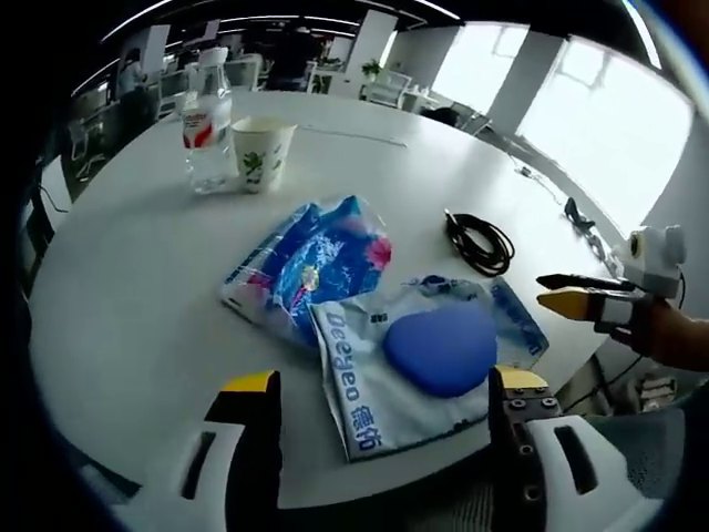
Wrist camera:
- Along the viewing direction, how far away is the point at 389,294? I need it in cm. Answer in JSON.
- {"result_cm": 18.6}
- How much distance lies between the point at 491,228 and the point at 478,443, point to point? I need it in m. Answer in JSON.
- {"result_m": 0.302}
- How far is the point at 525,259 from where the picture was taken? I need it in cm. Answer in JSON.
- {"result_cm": 33.4}
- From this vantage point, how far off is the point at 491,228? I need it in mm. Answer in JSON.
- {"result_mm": 334}
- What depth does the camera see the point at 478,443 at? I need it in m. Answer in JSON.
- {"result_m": 0.135}
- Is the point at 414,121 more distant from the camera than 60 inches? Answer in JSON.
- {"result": false}
